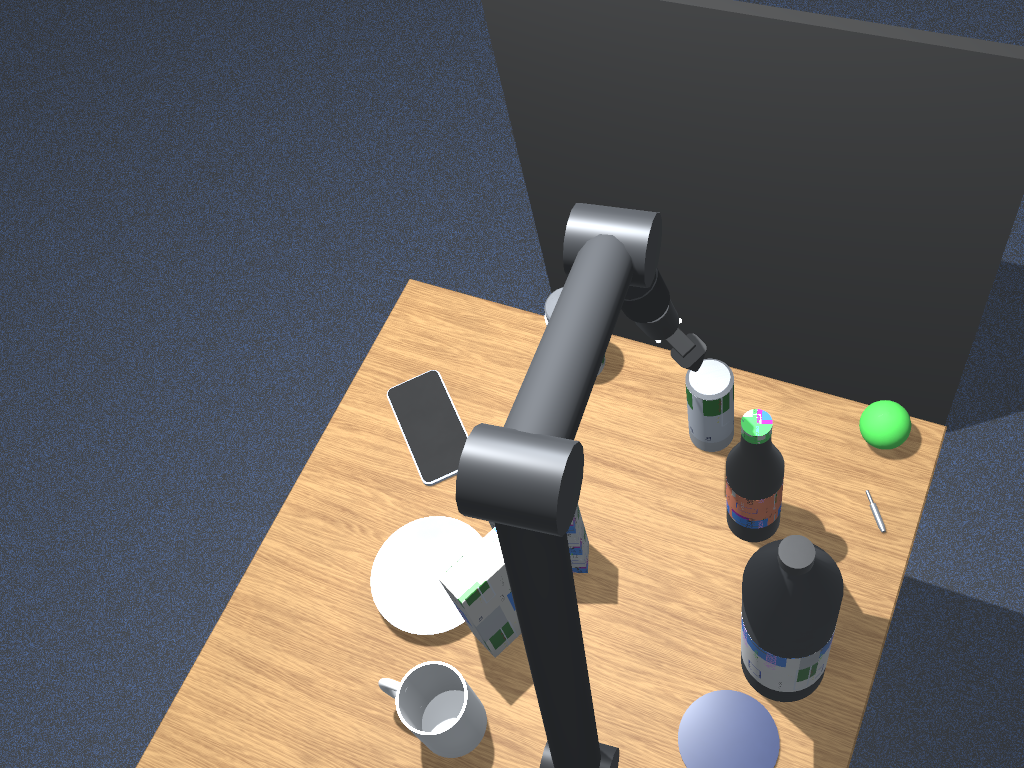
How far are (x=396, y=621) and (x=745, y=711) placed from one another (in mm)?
395

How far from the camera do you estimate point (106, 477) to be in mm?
2233

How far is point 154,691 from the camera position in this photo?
1.984 m

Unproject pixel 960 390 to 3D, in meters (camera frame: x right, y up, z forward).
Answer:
(0.811, -0.012, 2.014)

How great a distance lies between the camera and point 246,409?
2.259 meters

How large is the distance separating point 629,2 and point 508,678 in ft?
2.782

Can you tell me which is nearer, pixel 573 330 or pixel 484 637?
pixel 573 330

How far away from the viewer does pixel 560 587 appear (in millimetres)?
716

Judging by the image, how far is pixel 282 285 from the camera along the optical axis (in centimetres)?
240.8

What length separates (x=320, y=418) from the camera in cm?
221.8

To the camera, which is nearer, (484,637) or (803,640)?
(803,640)

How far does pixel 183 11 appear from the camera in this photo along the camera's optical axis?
294.0 cm

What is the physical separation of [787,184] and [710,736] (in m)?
0.802

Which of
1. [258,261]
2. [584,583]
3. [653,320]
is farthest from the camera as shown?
[258,261]

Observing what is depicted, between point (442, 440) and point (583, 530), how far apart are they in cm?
24.0

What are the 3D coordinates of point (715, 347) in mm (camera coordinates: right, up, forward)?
(374, 67, 2044)

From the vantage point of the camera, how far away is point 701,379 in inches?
48.31
